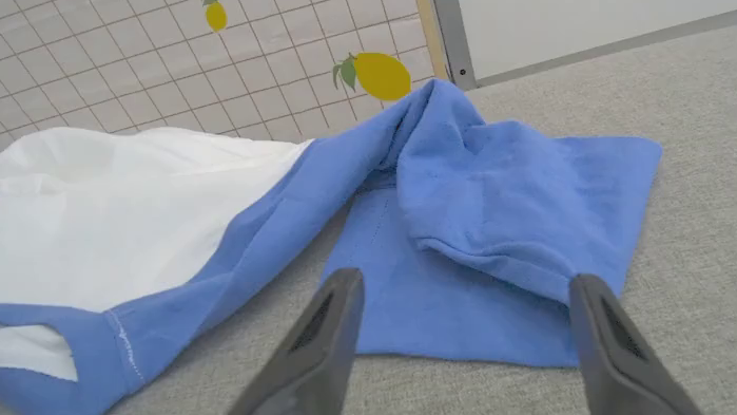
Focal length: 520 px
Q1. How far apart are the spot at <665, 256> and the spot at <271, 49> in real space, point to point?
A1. 74.9 cm

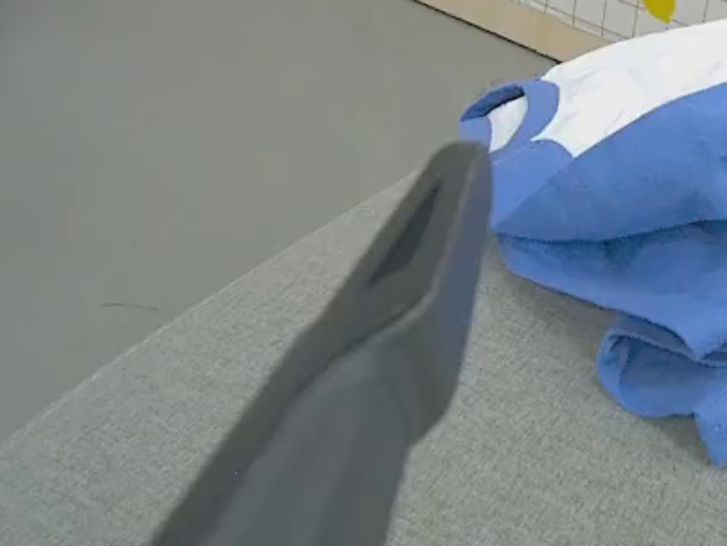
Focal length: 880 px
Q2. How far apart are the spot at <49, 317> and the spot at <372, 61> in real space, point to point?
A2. 56.7 cm

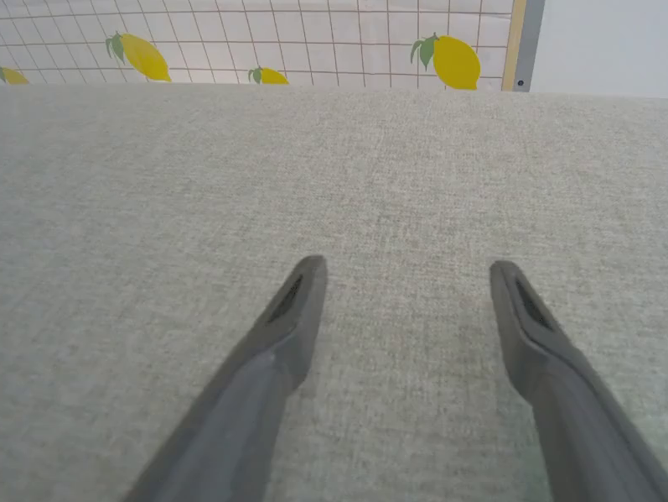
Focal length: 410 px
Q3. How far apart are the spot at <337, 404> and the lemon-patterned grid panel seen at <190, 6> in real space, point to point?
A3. 81.7 cm

